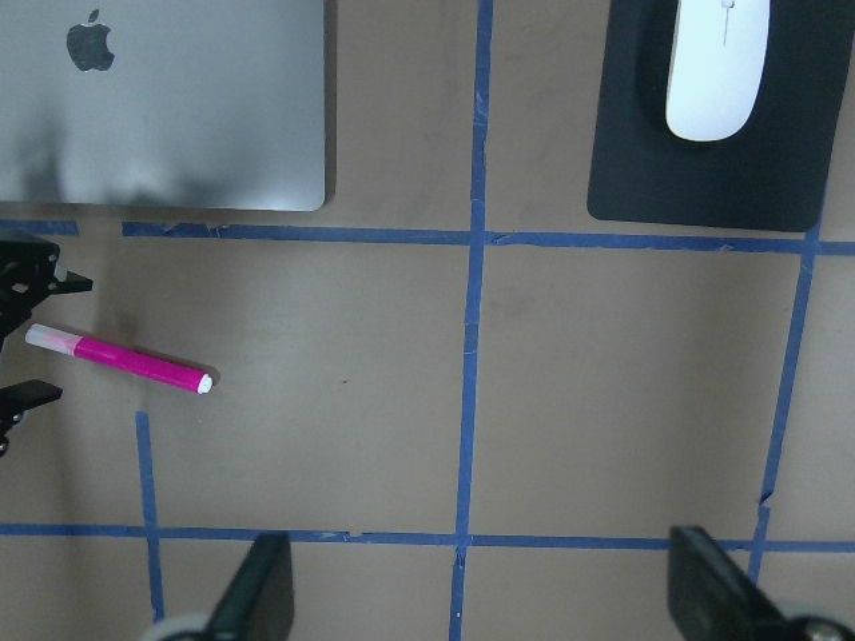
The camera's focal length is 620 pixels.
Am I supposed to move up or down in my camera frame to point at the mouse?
up
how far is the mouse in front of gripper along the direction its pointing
25.3 cm
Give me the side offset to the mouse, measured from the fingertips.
16.8 cm right
